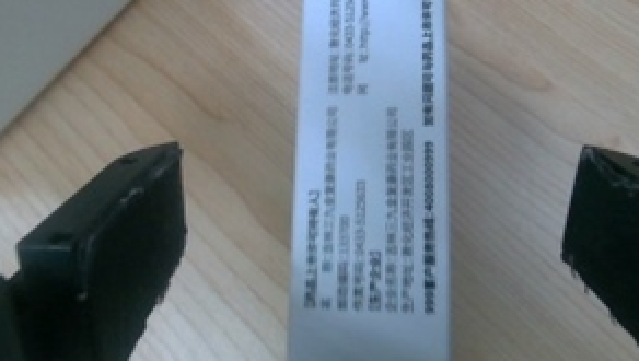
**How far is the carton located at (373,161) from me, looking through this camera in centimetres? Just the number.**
10.2

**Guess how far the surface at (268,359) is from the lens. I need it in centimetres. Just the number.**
18.0

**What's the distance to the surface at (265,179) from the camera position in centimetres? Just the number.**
18.9

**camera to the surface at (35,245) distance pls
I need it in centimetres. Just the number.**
6.4

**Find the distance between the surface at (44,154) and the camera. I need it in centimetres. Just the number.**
19.1

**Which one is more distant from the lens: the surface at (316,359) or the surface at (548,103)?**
surface at (548,103)

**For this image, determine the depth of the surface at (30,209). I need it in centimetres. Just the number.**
18.8

